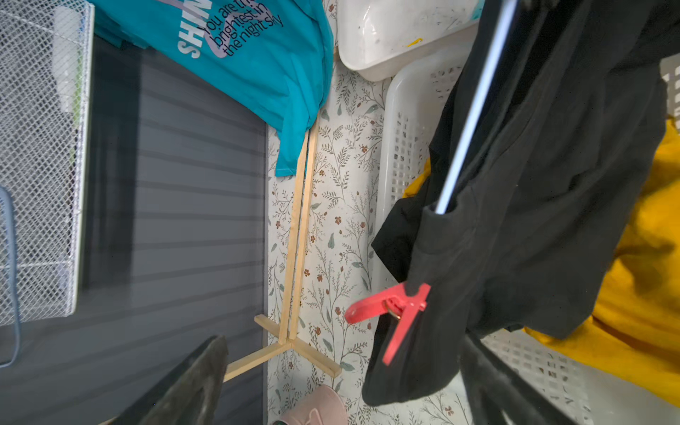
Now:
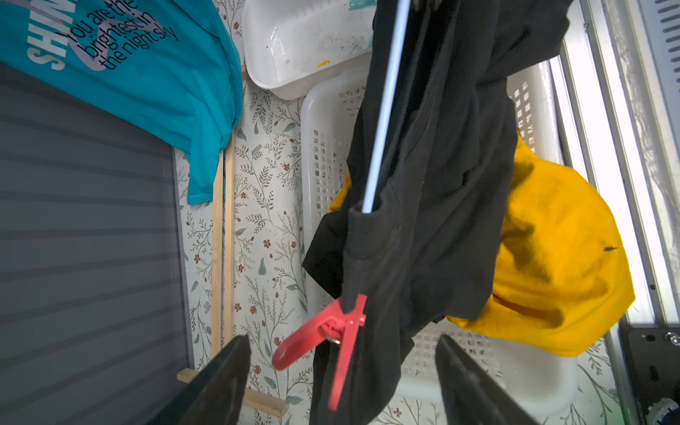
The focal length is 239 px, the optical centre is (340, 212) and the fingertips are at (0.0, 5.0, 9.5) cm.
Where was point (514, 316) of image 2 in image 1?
[622, 348]
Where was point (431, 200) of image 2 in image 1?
[525, 204]
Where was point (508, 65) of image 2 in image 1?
[665, 45]
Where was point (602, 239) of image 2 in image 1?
out of view
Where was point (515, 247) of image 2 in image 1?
[639, 266]
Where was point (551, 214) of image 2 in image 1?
out of view
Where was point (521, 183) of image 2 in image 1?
[664, 188]
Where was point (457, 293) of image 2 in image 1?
[542, 305]
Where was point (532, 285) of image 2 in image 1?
[657, 317]
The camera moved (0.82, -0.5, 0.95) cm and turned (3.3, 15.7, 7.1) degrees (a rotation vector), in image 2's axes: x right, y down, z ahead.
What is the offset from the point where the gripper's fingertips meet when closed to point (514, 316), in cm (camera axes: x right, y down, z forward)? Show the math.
Same point in image 1: (622, 348)
Lens distortion: small
Without the rotation = (622, 348) rotated by (-3.3, -15.7, -7.1) degrees = (517, 307)
Parallax in y = 307 − 316 = -9 px, too small to triangulate
Depth ≈ 21.8 cm
Right of the camera ≈ 16.0 cm
Down from the camera ≈ 8.9 cm
From the fingertips = (right, down, depth) − fingertips = (16.0, 8.9, 21.8) − (0.0, 5.0, 9.5) = (16.0, 3.9, 12.3) cm
Between the fingers? no
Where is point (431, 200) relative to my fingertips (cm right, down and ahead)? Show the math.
Same point in image 1: (525, 204)
Lens distortion: small
Without the rotation = (525, 204) rotated by (-3.3, -15.7, -7.1) degrees = (435, 202)
Parallax in x = 435 − 431 = 4 px, too small to triangulate
Depth ≈ 23.4 cm
Right of the camera ≈ 9.0 cm
Down from the camera ≈ -1.0 cm
From the fingertips = (right, down, depth) − fingertips = (9.0, -1.0, 23.4) − (0.0, 5.0, 9.5) = (9.0, -6.0, 13.9) cm
Between the fingers? no
